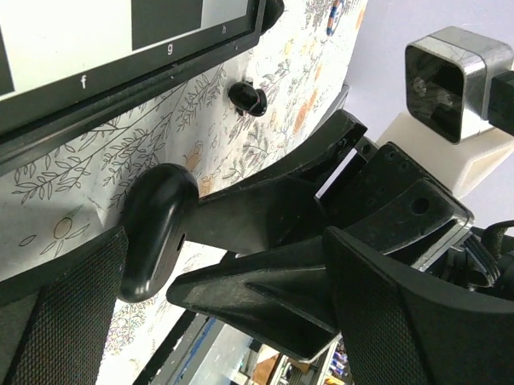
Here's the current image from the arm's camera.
- Would you say the black earbud @ (248, 97) is less than 4 cm from the gripper's fingertips?
Options: Yes | No
- No
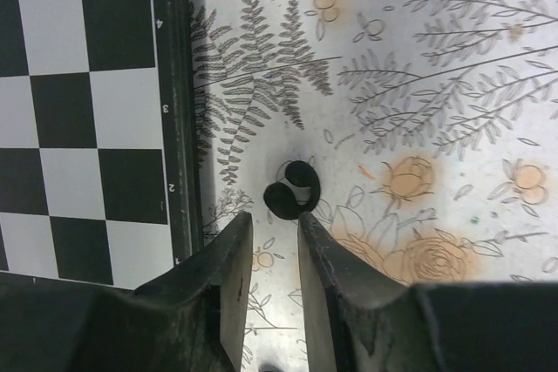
- Would you say the black earbud @ (279, 196) is less than 1 cm from the gripper's fingertips?
Options: Yes | No
- No
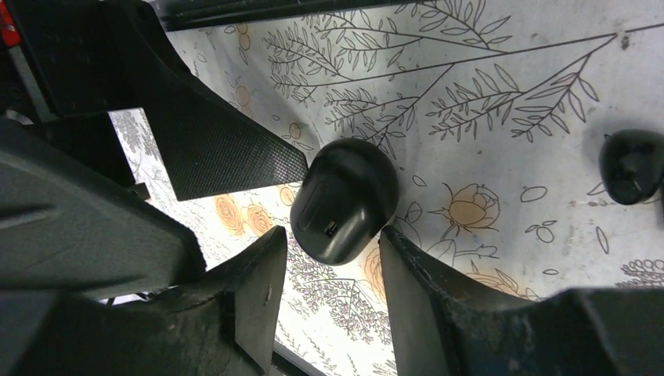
- Would you say the earbud @ (633, 149) is less than 20 cm from the gripper's fingertips?
Options: Yes | No
- Yes
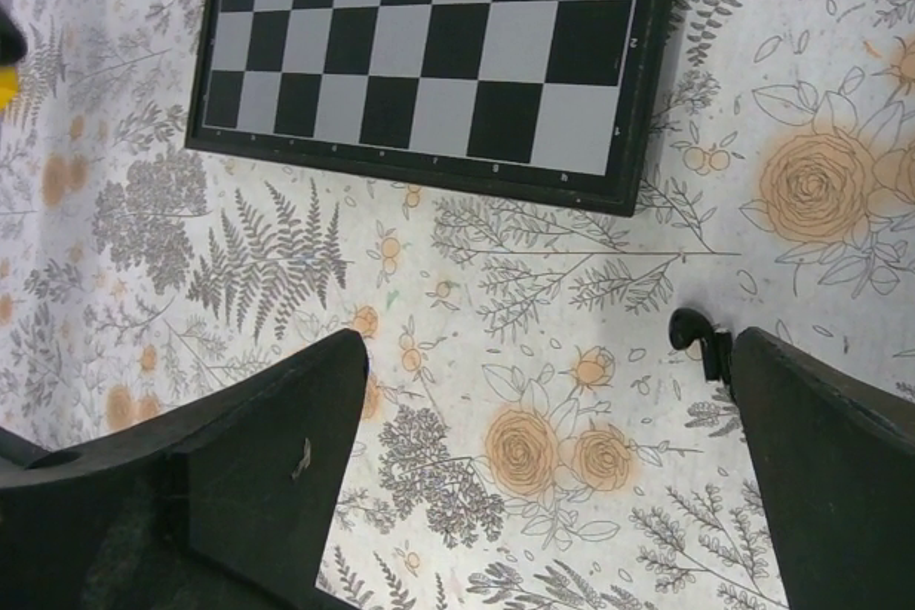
- Would you say the board @ (429, 49) is less than 50 cm from the gripper's fingertips?
Options: Yes | No
- Yes
